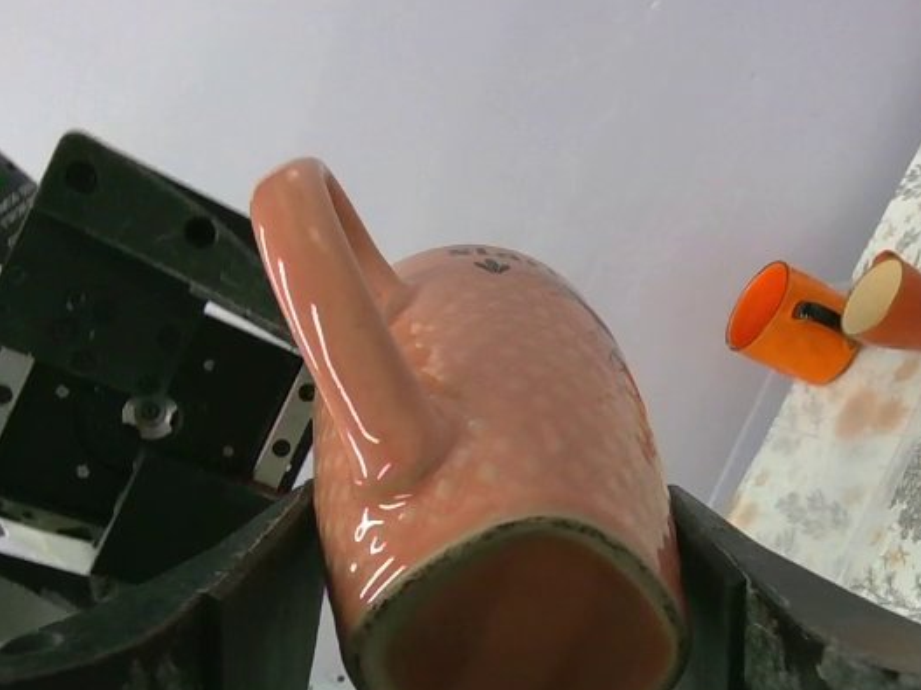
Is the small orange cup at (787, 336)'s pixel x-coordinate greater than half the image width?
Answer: yes
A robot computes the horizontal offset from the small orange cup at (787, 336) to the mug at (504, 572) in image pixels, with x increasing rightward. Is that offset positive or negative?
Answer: negative
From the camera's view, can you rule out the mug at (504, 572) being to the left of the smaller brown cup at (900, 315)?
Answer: no
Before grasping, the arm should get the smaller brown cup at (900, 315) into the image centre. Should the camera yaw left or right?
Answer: right
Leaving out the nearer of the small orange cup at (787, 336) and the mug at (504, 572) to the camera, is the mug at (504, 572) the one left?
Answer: no
